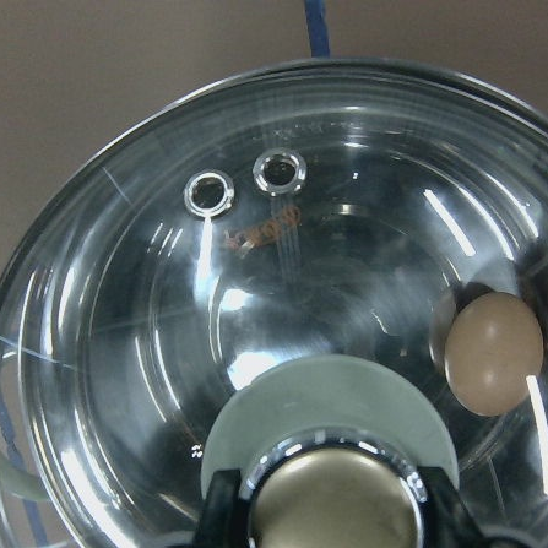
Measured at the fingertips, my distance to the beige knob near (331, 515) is 0.03 metres.
